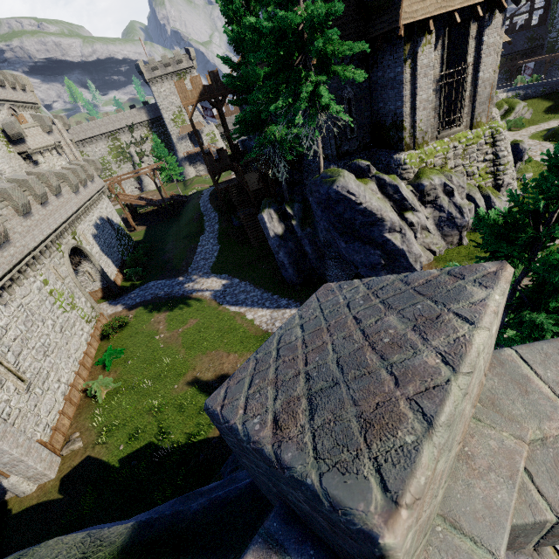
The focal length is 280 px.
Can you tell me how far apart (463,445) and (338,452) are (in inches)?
46.5

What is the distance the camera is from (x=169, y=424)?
48.3ft

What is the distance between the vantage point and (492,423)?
169cm

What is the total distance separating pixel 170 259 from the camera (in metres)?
31.9

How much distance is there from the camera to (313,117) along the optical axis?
12133 mm

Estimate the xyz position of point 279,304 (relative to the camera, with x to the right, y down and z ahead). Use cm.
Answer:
(-3, 186, 2088)

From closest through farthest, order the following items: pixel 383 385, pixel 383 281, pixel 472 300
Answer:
pixel 383 385 → pixel 472 300 → pixel 383 281

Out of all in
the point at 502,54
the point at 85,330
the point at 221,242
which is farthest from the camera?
the point at 502,54

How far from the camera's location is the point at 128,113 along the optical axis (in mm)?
59875

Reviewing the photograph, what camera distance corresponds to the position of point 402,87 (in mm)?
14336

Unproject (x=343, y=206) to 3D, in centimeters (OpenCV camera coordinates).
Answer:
(330, -375, 1437)

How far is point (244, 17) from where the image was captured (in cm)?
1419

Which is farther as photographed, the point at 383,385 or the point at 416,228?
the point at 416,228

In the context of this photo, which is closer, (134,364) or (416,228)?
(416,228)

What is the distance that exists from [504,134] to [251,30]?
15.3 meters

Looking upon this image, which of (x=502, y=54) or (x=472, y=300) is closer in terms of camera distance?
(x=472, y=300)

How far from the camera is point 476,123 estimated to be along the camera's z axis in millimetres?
16203

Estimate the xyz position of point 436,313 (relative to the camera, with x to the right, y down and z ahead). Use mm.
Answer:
(724, 155, 1291)

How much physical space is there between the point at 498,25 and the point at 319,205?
1231cm

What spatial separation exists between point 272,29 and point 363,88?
27.0 ft

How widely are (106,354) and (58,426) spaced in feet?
17.1

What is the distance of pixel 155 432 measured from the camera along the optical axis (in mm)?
14539

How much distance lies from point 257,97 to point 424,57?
8.73 meters
